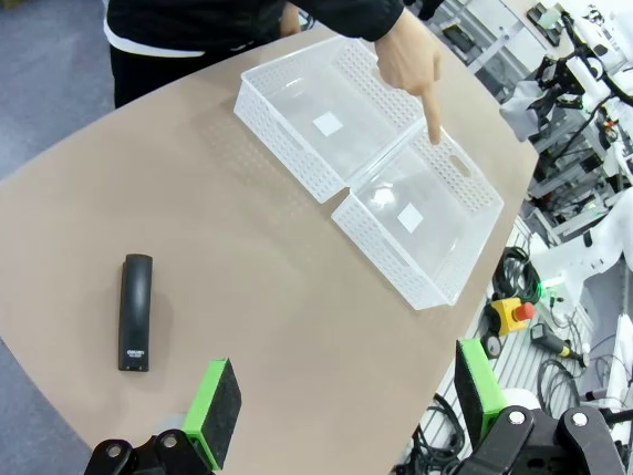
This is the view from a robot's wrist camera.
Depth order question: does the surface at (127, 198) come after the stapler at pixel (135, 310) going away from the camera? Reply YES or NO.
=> YES
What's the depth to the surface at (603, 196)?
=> Approx. 216.3 cm
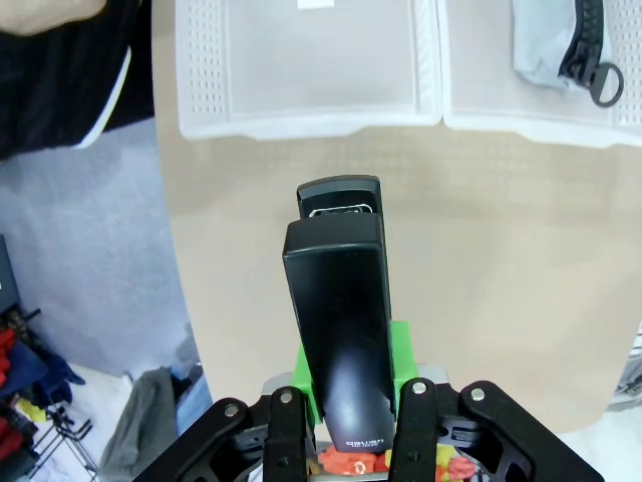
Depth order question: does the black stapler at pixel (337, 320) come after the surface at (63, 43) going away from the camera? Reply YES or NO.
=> NO
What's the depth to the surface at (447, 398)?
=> Approx. 10.0 cm
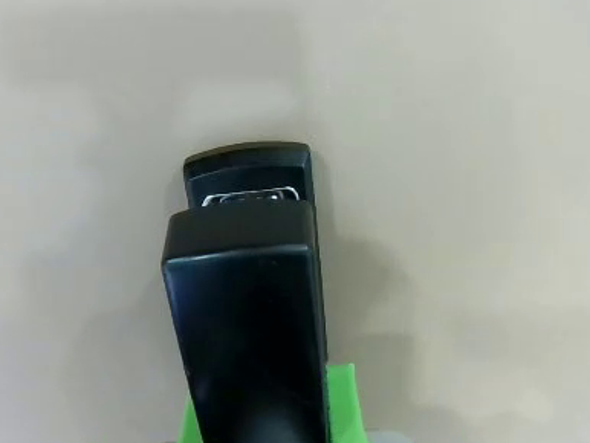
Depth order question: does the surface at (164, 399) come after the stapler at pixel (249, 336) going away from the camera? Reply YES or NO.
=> YES
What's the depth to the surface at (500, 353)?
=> Approx. 17.2 cm
